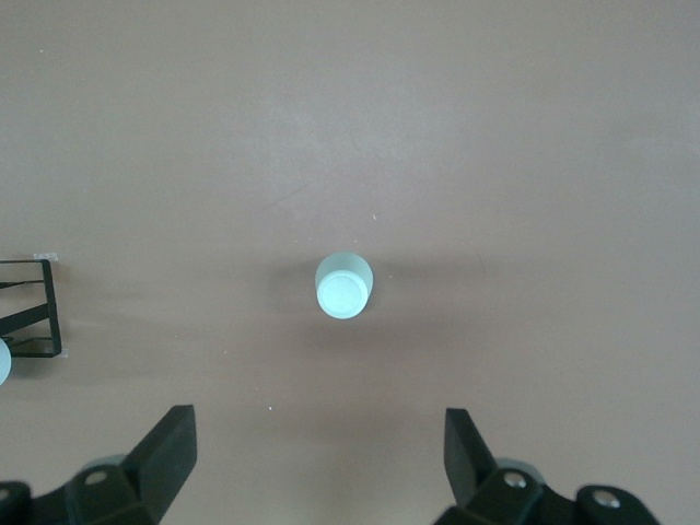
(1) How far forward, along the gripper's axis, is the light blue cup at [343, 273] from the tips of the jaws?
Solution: 30.7 centimeters
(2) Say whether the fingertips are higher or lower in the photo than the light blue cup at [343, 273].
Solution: lower
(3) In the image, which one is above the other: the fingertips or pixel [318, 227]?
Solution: pixel [318, 227]
